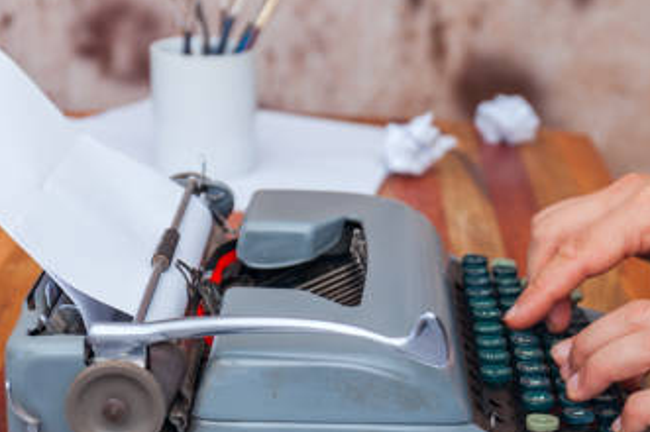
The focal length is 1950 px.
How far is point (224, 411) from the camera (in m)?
0.864
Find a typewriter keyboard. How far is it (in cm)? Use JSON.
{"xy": [535, 383], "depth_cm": 95.7}
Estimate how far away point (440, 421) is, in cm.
87.5
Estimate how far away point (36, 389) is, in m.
0.856
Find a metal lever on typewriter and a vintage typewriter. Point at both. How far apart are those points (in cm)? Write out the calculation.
Metal lever on typewriter: at (160, 364), depth ≈ 85.9 cm
Vintage typewriter: at (328, 423), depth ≈ 86.7 cm
Gap across the image ≈ 7.8 cm
Depth gap = 86.7 - 85.9 = 0.8 cm
Distance = sqrt(gap across the image^2 + depth gap^2) = sqrt(7.8^2 + 0.8^2) = 7.8 cm
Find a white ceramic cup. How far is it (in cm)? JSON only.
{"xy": [203, 108], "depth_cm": 136.8}
